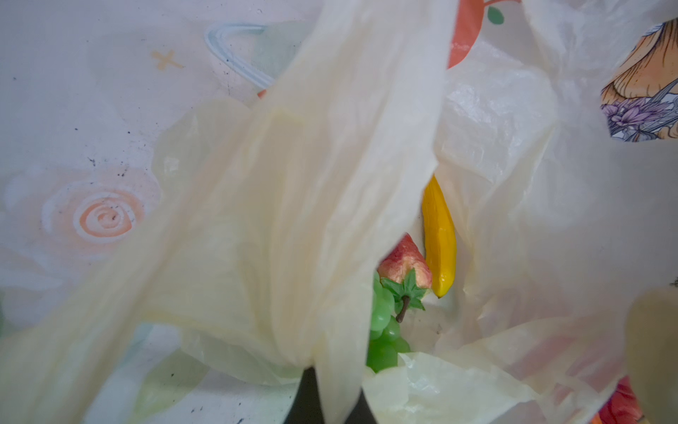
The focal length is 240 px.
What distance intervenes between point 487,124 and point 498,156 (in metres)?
0.027

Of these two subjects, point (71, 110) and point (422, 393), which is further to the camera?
point (71, 110)

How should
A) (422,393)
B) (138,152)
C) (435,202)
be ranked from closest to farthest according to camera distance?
(422,393), (138,152), (435,202)

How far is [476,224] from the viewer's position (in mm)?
223

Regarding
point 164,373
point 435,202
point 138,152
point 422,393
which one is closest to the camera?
point 422,393

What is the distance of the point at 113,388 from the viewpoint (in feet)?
0.450

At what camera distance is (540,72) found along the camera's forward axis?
0.522 ft

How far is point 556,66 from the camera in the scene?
0.153 metres

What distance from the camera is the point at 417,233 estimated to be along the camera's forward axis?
26.9 cm

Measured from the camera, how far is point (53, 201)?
0.491ft

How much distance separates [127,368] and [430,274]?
0.709 ft

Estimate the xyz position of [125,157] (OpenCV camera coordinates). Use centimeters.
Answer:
(-15.0, -3.2, 17.3)

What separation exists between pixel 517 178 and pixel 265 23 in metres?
0.296

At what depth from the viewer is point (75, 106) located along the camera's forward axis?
0.170m

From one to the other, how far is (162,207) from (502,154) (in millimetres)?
262

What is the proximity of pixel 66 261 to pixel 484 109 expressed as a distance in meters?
0.296

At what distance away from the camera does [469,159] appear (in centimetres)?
20.4

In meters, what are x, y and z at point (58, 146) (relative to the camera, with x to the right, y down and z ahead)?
(-0.182, -0.036, 0.159)

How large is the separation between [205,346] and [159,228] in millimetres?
81

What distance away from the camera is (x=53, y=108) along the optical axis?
0.538ft

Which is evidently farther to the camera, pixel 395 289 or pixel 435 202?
pixel 435 202

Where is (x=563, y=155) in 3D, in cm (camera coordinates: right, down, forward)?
(16.8, -3.3, 17.3)
